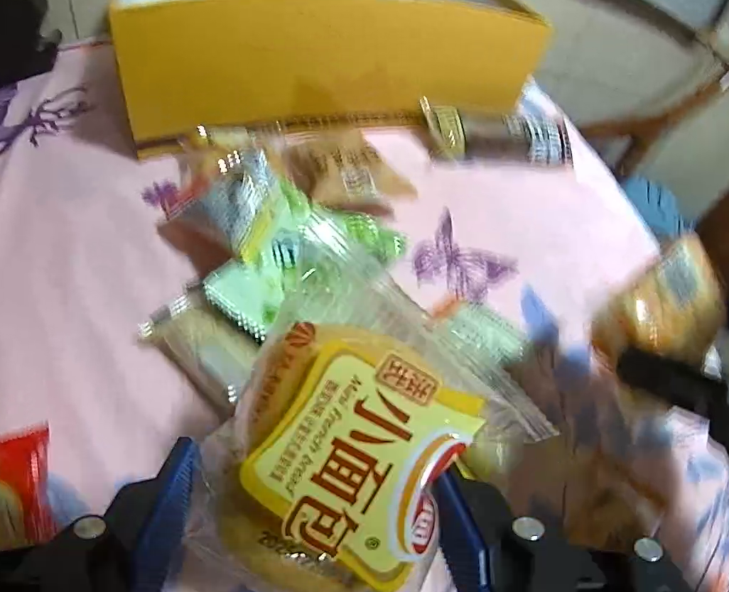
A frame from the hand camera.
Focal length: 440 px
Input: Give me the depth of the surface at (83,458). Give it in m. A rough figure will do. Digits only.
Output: 0.17
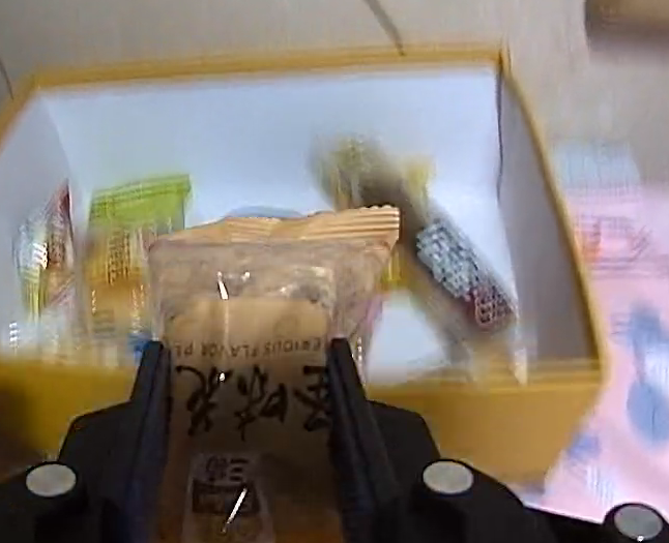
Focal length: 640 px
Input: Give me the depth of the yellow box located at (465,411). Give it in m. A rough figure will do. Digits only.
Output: 0.24
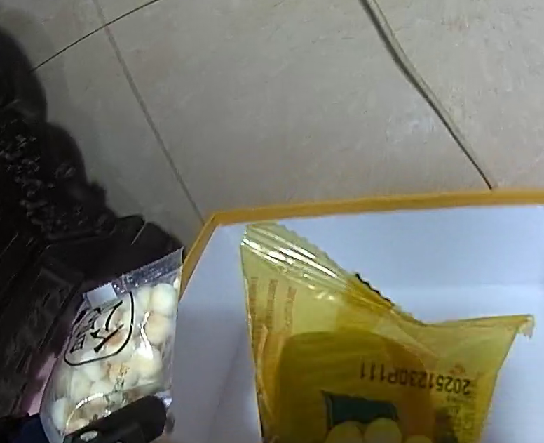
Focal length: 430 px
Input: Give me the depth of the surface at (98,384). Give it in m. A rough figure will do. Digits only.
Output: 0.16
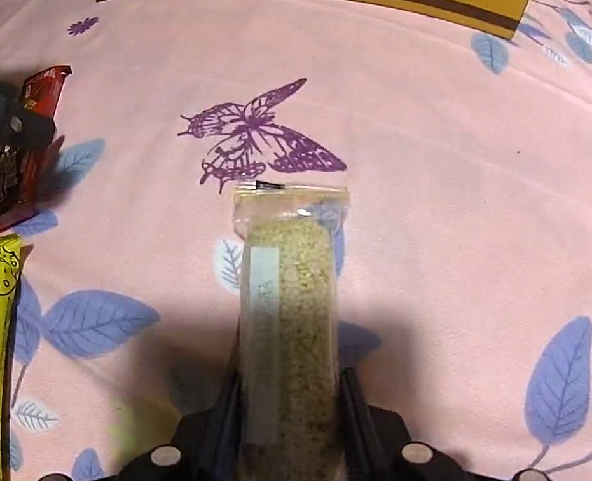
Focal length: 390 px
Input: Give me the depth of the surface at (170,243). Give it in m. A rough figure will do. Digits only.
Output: 0.15
